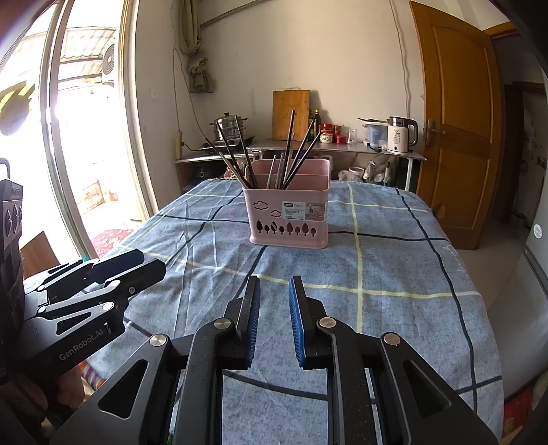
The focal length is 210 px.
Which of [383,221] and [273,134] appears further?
[273,134]

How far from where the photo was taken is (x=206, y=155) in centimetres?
144.7

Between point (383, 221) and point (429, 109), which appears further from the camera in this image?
point (429, 109)

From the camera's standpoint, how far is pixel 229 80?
152.0cm

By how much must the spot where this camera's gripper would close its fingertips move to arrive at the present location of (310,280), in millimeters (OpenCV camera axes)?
(54, 39, 175)

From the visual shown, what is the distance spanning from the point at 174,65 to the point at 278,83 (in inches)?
35.70

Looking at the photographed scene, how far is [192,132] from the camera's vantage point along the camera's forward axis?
5.395ft

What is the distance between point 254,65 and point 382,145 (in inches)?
49.50

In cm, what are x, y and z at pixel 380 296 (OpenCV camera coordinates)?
(15.0, 9.3, 25.6)

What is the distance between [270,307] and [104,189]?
13.782 feet

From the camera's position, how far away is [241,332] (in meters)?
0.075

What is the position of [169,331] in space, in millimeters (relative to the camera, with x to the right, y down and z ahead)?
(-136, 134, 230)

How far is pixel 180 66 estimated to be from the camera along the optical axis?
1257mm

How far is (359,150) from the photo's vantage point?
1172 millimetres

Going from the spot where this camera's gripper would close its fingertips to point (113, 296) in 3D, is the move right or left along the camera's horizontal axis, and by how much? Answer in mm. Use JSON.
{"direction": "left", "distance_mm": 100}

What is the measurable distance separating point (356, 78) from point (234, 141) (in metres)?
1.099

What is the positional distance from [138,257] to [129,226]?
8.000 ft

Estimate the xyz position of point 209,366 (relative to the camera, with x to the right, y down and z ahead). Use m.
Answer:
(-0.020, 0.043, 0.055)

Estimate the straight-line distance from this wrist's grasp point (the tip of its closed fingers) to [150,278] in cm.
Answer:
9.5

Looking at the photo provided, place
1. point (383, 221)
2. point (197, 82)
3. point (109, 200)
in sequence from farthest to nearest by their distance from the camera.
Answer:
point (109, 200), point (197, 82), point (383, 221)

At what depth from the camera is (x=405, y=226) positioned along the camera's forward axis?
0.405 m

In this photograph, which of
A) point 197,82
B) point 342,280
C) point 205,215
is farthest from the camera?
point 197,82

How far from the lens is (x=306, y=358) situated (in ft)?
0.212

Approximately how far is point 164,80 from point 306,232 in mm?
1691

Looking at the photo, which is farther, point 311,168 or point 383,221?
point 383,221

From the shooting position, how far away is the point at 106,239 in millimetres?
1851

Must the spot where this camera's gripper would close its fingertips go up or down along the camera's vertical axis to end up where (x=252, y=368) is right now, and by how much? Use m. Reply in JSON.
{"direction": "down", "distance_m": 0.113}
